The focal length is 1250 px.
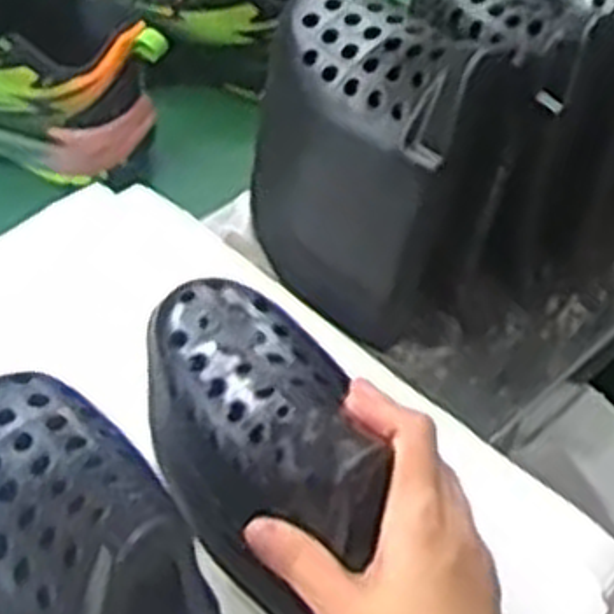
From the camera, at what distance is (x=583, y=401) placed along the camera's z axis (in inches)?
33.67

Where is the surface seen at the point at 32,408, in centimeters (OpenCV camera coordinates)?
(-11.6, 4.2, 54.0)

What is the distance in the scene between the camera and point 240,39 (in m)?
0.88

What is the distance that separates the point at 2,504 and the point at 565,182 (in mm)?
383

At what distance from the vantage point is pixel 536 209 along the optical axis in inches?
28.86

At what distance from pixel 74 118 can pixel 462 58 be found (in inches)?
11.60

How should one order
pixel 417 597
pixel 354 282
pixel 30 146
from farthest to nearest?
pixel 30 146
pixel 354 282
pixel 417 597

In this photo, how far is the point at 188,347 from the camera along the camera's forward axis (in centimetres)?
55.4

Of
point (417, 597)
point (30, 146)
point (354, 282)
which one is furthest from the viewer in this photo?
point (30, 146)

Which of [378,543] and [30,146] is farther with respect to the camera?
[30,146]

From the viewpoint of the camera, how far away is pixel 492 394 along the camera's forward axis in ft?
2.38

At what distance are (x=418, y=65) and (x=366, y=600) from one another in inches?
11.26

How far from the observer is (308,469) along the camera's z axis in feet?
1.66

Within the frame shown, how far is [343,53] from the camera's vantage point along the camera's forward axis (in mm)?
674

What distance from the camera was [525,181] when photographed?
27.83 inches

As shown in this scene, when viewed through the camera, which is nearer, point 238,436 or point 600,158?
point 238,436

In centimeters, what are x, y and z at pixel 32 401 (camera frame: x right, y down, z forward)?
(-11.7, 4.0, 54.4)

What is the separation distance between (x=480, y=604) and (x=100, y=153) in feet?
1.47

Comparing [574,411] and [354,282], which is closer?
[354,282]

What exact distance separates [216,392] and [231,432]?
0.02 m

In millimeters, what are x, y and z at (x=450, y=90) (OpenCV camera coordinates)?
(73, -110, 629)

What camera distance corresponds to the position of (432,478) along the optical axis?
1.656ft

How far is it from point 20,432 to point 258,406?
0.328 ft
